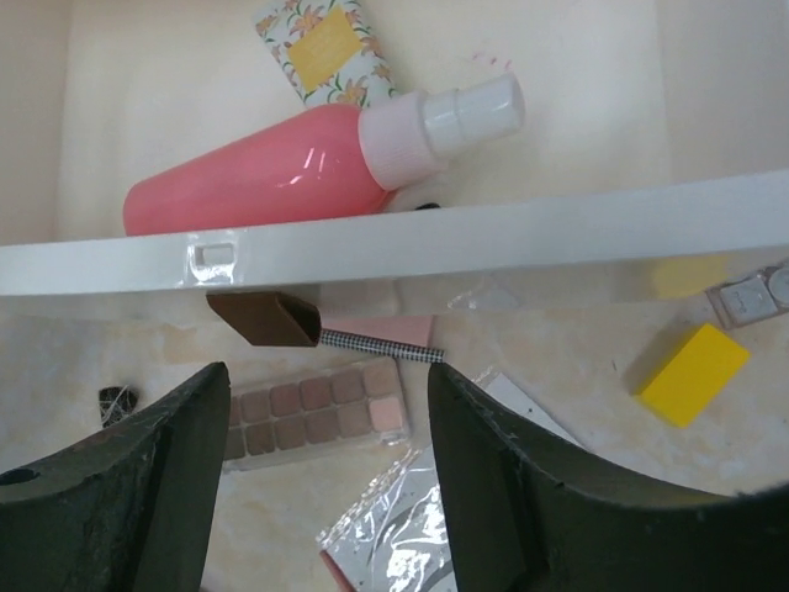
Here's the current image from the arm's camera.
Input: How much further along its pointing direction must the tool tip go to reach the level of the yellow block at (689,381)?
A: 0.030 meters
B: 0.058 meters
C: 0.112 meters
D: 0.217 meters
Output: B: 0.058 meters
Input: How far in front of the tool tip does the white floral tube sit along the tool axis, ignoring sideways offset?
A: 0.244 meters
B: 0.110 meters
C: 0.163 meters
D: 0.073 meters
Output: B: 0.110 meters
Input: Lateral shift needed to align the end effector with the brown eyeshadow palette in meters?
Output: 0.016 meters left
Input: How far must the arm move sideways so the gripper is aligned with the white floral tube in meters?
Output: 0.006 meters left
Input: how far till the fingertips are even with the brown eyeshadow palette
A: 0.083 meters
B: 0.046 meters
C: 0.025 meters
D: 0.014 meters
Output: A: 0.083 meters
Input: Side offset from my fingertips to the yellow block at (689,381)?
A: 0.177 meters right
B: 0.177 meters left
Output: A: 0.177 meters right
